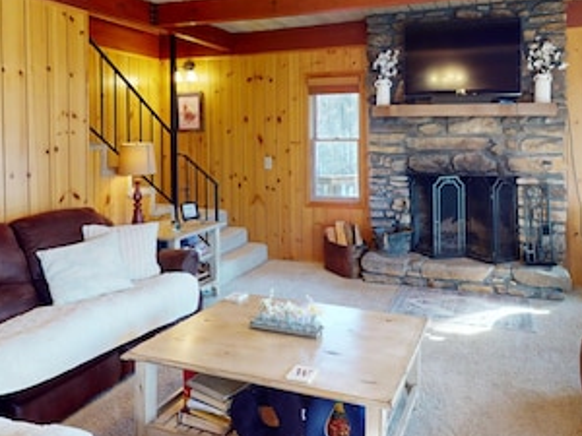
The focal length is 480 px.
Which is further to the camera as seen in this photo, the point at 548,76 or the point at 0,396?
the point at 548,76

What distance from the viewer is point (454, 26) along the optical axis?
418 centimetres

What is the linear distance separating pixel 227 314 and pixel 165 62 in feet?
13.9

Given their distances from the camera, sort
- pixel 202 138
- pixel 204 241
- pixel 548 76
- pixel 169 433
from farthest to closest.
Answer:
pixel 202 138 → pixel 204 241 → pixel 548 76 → pixel 169 433

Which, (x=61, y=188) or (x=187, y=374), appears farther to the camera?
(x=61, y=188)

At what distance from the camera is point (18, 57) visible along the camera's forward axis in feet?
11.6

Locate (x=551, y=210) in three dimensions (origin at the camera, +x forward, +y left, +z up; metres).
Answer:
(4.12, -2.44, 0.07)

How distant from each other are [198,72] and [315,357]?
15.0ft

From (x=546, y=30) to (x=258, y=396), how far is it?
3.90m

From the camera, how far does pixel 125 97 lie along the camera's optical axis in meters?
5.66

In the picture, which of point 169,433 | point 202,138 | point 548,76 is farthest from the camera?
point 202,138

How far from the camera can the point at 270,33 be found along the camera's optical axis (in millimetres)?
5307

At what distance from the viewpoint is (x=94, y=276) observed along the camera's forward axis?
3.14 metres

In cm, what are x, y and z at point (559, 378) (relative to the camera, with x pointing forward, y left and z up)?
(260, -155, -91)

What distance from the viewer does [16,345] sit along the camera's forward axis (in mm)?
2433

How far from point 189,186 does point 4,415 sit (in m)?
3.92

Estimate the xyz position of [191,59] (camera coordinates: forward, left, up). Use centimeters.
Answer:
(578, 114, 192)

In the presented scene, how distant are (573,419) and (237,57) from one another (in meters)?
4.82

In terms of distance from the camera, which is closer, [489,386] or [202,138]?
[489,386]

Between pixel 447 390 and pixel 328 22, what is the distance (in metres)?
3.85

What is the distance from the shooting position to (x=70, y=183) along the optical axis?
13.2 feet

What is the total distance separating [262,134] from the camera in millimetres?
5552

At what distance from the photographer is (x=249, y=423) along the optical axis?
2.07 m
